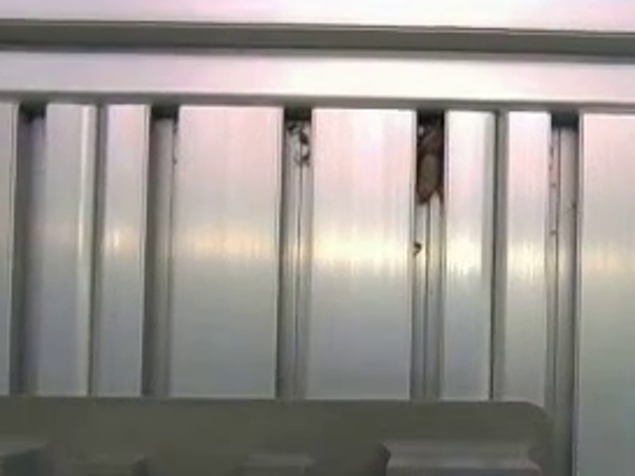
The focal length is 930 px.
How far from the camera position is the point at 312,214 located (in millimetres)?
280

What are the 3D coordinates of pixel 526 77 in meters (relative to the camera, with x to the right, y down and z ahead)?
(0.063, -0.048, 0.277)

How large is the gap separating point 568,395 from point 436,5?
0.123 meters

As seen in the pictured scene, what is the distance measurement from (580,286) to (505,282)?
2.2 centimetres

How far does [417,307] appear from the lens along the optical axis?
275 mm

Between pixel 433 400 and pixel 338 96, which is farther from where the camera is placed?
pixel 338 96

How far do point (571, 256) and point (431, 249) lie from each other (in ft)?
0.137

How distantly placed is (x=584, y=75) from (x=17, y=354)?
0.621 ft

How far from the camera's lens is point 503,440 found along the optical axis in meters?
0.254

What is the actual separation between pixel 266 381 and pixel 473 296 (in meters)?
0.066

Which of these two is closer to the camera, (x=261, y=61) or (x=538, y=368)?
(x=538, y=368)

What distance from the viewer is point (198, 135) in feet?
0.941

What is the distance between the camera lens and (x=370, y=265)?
0.275 m

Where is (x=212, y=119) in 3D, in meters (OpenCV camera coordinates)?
(-0.030, -0.035, 0.287)

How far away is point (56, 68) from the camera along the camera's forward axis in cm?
29.5

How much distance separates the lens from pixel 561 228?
0.272 meters

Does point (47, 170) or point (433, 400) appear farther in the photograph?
point (47, 170)

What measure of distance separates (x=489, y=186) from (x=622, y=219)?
0.041m

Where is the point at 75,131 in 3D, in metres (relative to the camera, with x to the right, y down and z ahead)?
(-0.071, -0.031, 0.292)

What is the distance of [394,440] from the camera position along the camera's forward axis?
0.845ft

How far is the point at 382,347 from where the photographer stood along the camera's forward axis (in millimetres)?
271
